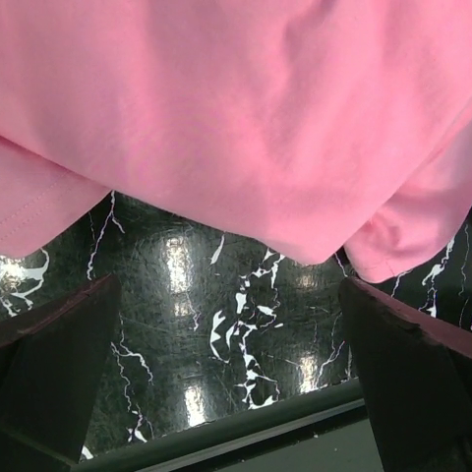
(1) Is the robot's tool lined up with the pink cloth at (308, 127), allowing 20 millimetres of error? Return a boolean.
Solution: false
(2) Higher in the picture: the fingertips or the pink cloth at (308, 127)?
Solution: the pink cloth at (308, 127)
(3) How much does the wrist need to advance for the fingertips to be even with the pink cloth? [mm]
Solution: 74 millimetres
